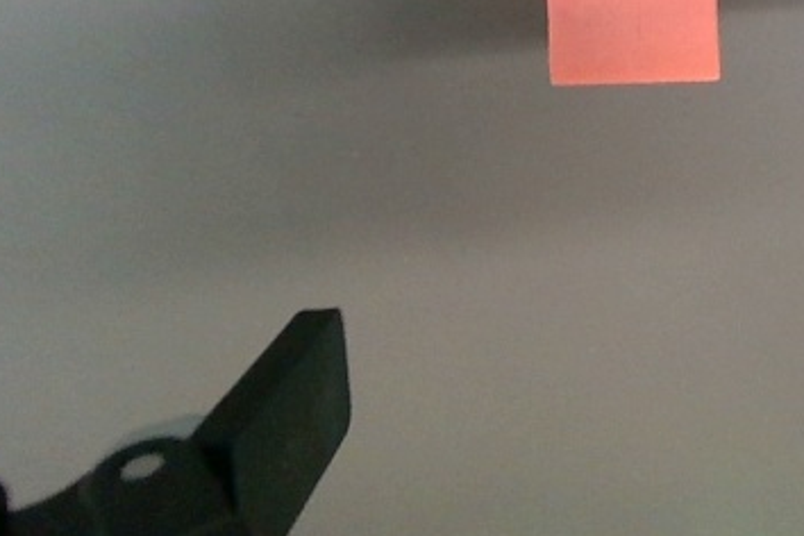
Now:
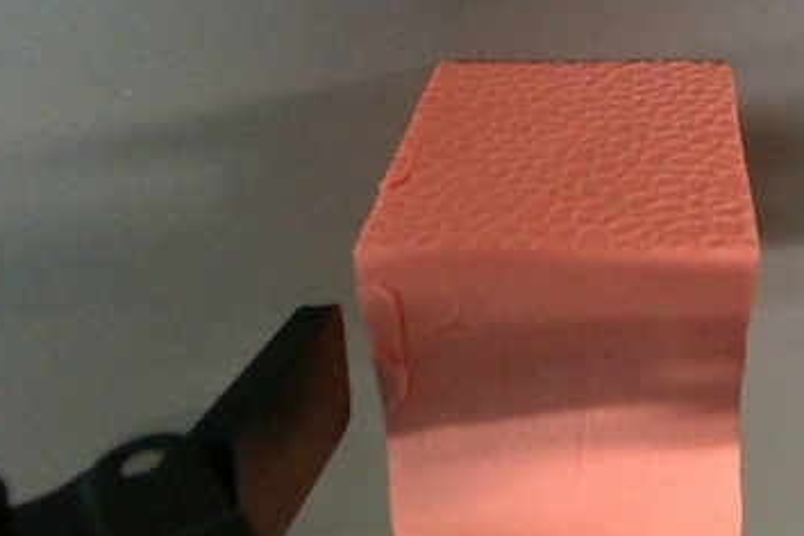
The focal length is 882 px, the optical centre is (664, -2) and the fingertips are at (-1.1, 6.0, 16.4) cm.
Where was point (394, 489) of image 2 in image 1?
[551, 50]
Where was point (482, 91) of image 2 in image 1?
out of view
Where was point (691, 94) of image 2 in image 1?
out of view
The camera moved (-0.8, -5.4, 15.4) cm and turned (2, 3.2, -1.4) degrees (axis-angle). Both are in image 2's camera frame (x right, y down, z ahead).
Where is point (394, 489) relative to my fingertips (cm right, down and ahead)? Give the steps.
Same point in image 1: (551, 50)
Lens distortion: small
Without the rotation = (551, 50) rotated by (-2, -3.2, 1.4) degrees = (499, 78)
Shift in y = 78 - 489 = -411 px
Pixels from centre = 78 - (-2) = 80 px
Depth = (focal length * move down - pixels from centre * move ahead) / shift = (882 * (-5.4) - 80 * 15.4) / (-411) = (-4762.8 - 1232) / (-411) = -5994.8 / (-411) = 14.6 cm
Right of the camera = (x - centre x) * depth / focal length = (394 - 664) * 14.6 / 882 = -4.5 cm
Down from the camera = (y - centre y) * depth / focal length = (489 - (-2)) * 14.6 / 882 = 8.1 cm
Offset = (right, down, depth) - fingertips = (-4.5, 8.1, 14.6) - (-1.1, 6.0, 16.4) = (-3.4, 2.1, -1.8) cm
If I closed now, would that point be between the fingertips? no
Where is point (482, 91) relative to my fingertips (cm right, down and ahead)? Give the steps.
Same point in image 1: out of view, so can't triangulate
Estimated depth ~ 17.3 cm
Right of the camera = (x - centre x) * depth / focal length = (482 - 664) * 17.3 / 882 = -3.6 cm
Down from the camera = (y - centre y) * depth / focal length = (91 - (-2)) * 17.3 / 882 = 1.8 cm
Offset = (right, down, depth) - fingertips = (-3.6, 1.8, 17.3) - (-1.1, 6.0, 16.4) = (-2.5, -4.2, 0.9) cm
If I closed now, would that point be between the fingertips? no
